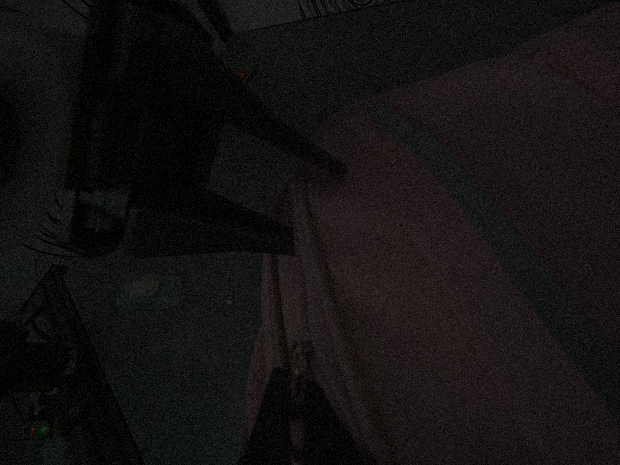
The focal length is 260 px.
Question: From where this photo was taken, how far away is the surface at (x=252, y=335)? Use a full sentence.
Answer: The z-distance from the camera to the surface at (x=252, y=335) is 29.7 centimetres.

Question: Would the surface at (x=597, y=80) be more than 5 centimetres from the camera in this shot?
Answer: Yep

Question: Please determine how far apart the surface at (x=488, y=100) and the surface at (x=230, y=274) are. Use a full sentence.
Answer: The surface at (x=230, y=274) lies at a distance from the surface at (x=488, y=100) of about 31.4 centimetres.

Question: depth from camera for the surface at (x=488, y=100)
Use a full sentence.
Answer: Along the camera's viewing axis, the surface at (x=488, y=100) is 13.1 centimetres out.

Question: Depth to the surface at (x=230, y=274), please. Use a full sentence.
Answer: The camera is separated from the surface at (x=230, y=274) by 34.8 centimetres.

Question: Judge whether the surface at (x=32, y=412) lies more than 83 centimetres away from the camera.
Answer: Nope

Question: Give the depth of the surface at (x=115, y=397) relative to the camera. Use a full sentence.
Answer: From the viewpoint of this photo, the surface at (x=115, y=397) is 34.6 centimetres away.

